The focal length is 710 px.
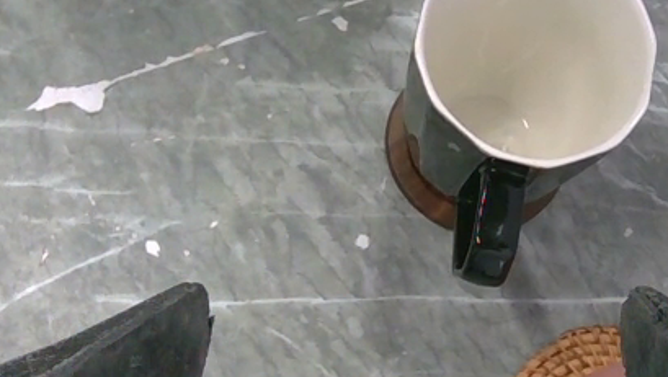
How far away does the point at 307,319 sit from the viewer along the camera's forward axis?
326mm

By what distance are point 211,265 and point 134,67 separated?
104 millimetres

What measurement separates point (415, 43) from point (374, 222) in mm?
126

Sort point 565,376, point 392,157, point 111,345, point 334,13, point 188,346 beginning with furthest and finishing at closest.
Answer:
point 334,13, point 392,157, point 565,376, point 188,346, point 111,345

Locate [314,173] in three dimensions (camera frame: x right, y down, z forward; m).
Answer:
(-0.008, -0.007, 0.344)

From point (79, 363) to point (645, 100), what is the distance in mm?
191

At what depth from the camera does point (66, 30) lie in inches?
14.40

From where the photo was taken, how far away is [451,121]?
22.5cm

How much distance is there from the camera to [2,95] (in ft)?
1.173

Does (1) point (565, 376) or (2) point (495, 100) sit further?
(2) point (495, 100)

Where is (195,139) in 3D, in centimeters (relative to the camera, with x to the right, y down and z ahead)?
(-6.4, -2.3, 35.0)

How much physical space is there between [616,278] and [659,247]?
2.8cm

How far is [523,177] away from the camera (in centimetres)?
22.9

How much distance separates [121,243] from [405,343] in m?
0.137

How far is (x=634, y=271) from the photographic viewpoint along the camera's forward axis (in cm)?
32.8

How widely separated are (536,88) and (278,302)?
15.2cm

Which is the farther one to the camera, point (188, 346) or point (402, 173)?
point (402, 173)

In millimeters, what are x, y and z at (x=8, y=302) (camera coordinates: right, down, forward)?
(-140, 50, 332)

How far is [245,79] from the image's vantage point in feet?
1.173

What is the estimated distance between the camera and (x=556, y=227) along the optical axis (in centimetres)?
33.5

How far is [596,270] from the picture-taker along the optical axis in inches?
12.94

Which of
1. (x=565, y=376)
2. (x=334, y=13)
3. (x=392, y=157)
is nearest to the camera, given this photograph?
(x=565, y=376)

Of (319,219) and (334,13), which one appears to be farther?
(334,13)
